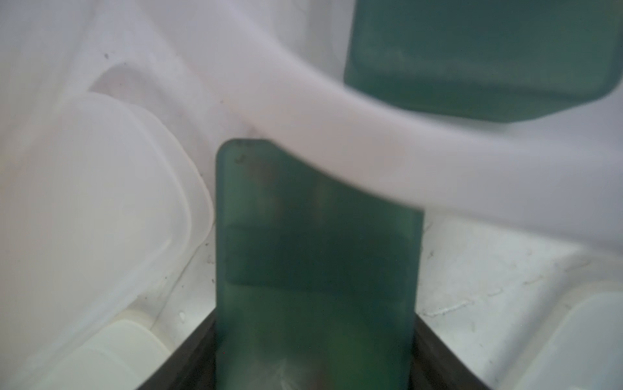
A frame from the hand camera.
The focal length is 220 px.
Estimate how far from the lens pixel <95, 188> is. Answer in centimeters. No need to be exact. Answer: 11 cm or so.
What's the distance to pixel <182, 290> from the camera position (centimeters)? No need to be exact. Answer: The depth is 11 cm.
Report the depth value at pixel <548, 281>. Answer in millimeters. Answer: Around 85 mm.
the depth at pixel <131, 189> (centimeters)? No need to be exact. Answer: 10 cm or so.
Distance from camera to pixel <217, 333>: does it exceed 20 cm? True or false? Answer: False.
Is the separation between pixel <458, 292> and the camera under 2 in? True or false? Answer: False.
